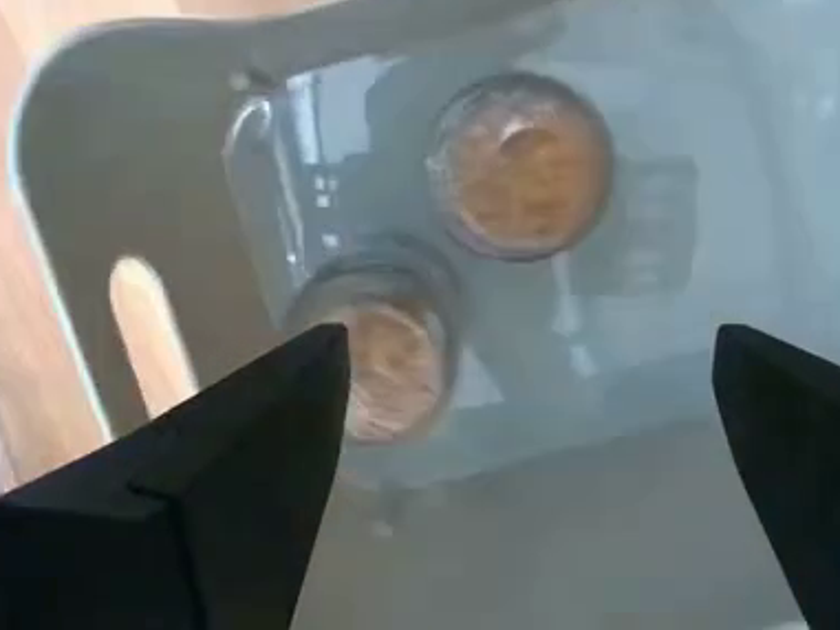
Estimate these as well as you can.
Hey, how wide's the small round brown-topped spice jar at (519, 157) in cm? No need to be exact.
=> Roughly 4 centimetres
